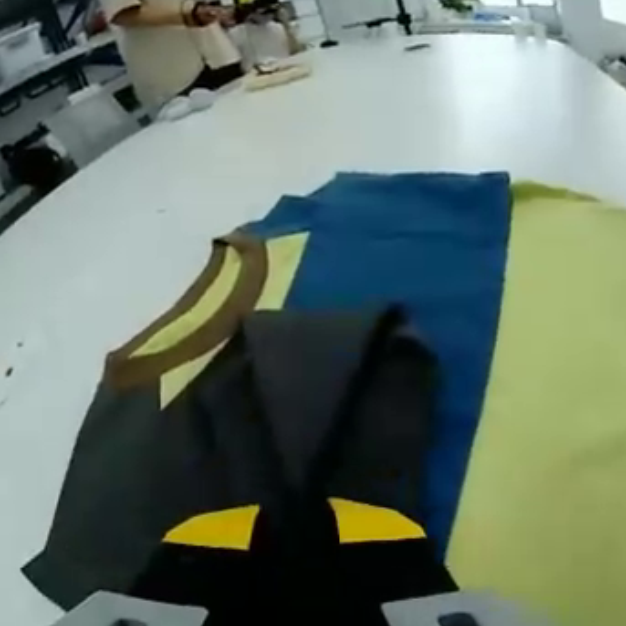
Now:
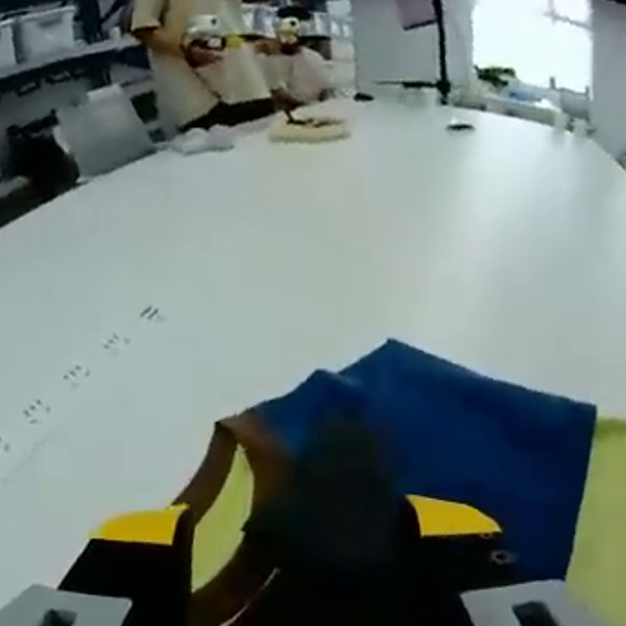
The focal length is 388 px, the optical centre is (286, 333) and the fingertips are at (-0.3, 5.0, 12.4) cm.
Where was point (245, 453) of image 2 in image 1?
[234, 250]
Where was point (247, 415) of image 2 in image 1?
[235, 232]
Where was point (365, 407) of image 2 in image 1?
[319, 207]
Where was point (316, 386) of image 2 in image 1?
[282, 205]
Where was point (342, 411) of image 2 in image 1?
[302, 213]
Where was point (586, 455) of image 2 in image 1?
[505, 203]
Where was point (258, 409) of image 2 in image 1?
[243, 228]
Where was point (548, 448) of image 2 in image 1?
[469, 204]
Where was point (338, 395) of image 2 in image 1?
[298, 205]
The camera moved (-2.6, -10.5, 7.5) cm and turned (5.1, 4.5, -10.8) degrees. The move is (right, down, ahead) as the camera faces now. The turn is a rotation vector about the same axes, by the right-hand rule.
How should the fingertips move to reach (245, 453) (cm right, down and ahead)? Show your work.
Same point in image 1: (234, 250)
Lens distortion: small
Corrected for the turn = (234, 250) rotated by (-5.1, -4.5, 10.8) degrees = (217, 274)
Disparity in y = 274 - 453 = -179 px
Pixels from centre = 274 - 333 = -59 px
Depth = (focal length · move down - pixels from centre · move ahead) / disparity = (388 · (-10.5) - (-59) · 7.5) / (-179) = (-4074 - (-442.5)) / (-179) = -3631.5 / (-179) = 20.3 cm
Right of the camera ≈ -2.2 cm
Down from the camera ≈ 6.5 cm
Offset = (right, down, depth) - fingertips = (-2.2, 6.5, 20.3) - (-0.3, 5.0, 12.4) = (-1.9, 1.5, 7.9) cm
Is that point where the fingertips would close? no
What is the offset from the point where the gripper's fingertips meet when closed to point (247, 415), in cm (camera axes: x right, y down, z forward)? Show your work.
Same point in image 1: (235, 232)
Lens distortion: small
Corrected for the turn = (235, 232) rotated by (-5.1, -4.5, 10.8) degrees = (222, 257)
Disparity in y = 257 - 415 = -158 px
Pixels from centre = 257 - 333 = -76 px
Depth = (focal length · move down - pixels from centre · move ahead) / disparity = (388 · (-10.5) - (-76) · 7.5) / (-158) = (-4074 - (-570)) / (-158) = -3504 / (-158) = 22.2 cm
Right of the camera = (x - centre x) · depth / focal length = (247 - 286) · 22.2 / 388 = -2.2 cm
Down from the camera = (y - centre y) · depth / focal length = (415 - 333) · 22.2 / 388 = 4.7 cm
Offset = (right, down, depth) - fingertips = (-2.2, 4.7, 22.2) - (-0.3, 5.0, 12.4) = (-1.9, -0.3, 9.8) cm
Is that point where the fingertips would close? no
